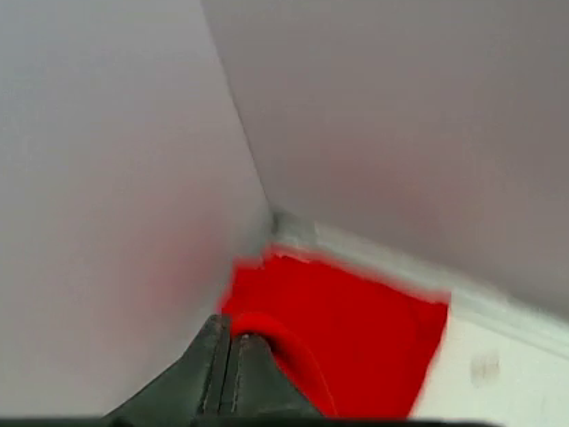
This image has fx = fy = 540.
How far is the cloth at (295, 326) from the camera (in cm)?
56.3
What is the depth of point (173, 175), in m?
0.510
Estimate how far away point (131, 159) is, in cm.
45.8
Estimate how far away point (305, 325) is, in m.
0.547
